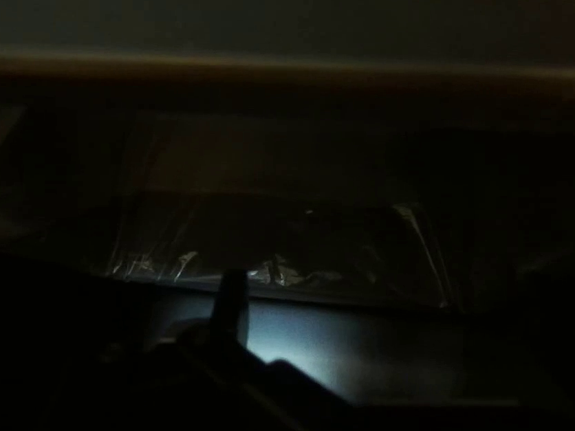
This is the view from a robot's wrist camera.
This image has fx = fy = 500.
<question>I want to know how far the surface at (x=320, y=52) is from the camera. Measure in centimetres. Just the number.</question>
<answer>8.9</answer>
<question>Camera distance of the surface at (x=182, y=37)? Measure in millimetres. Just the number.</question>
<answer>92</answer>
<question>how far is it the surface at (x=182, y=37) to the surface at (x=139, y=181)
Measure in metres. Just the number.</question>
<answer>0.414</answer>
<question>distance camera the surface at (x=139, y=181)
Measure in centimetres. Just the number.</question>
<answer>48.7</answer>
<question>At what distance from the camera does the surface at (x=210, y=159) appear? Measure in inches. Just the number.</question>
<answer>19.3</answer>
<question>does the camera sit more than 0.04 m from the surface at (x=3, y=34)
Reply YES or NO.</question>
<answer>YES</answer>
